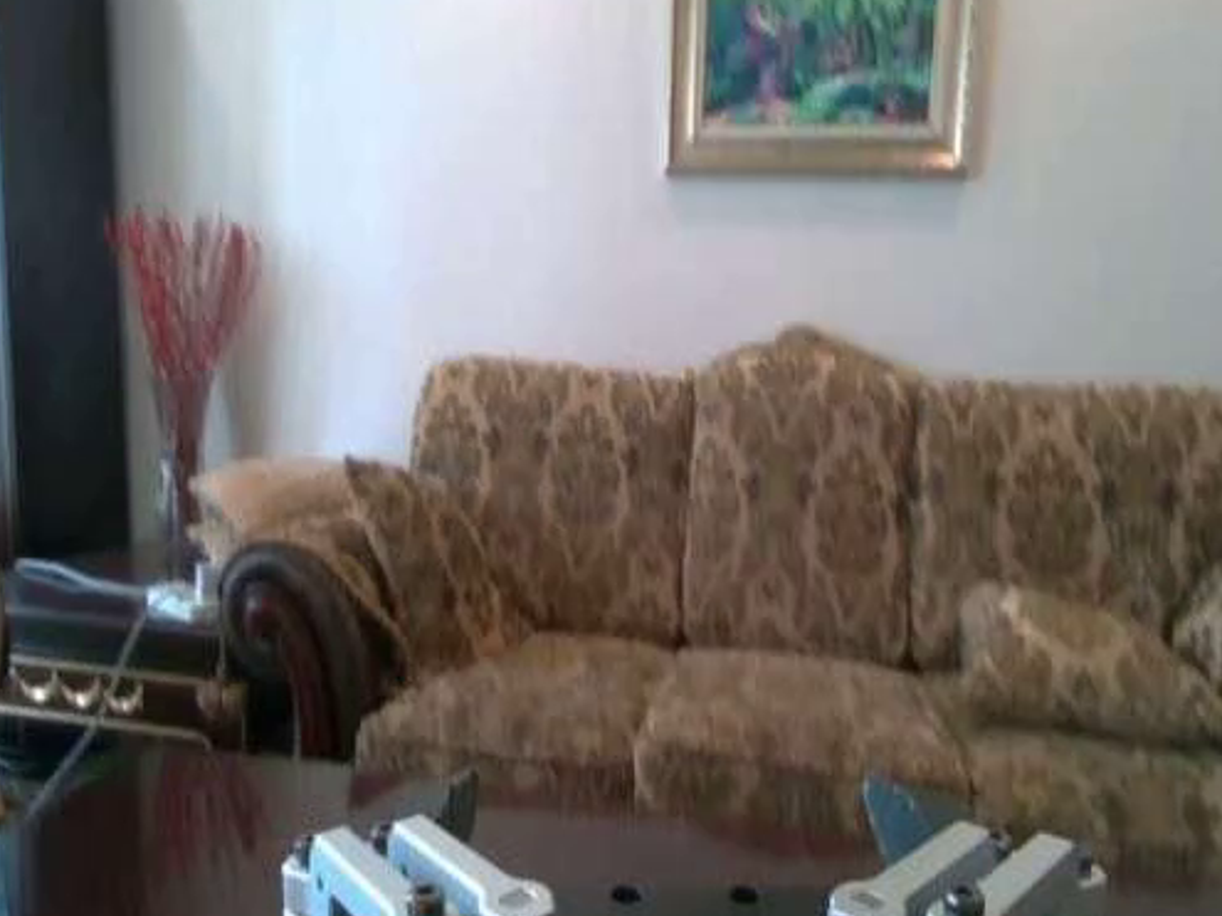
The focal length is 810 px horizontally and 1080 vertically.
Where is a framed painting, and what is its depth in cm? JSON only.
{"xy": [823, 38], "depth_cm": 219.4}
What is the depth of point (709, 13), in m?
2.239
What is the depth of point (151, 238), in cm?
242.3
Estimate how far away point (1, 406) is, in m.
2.290
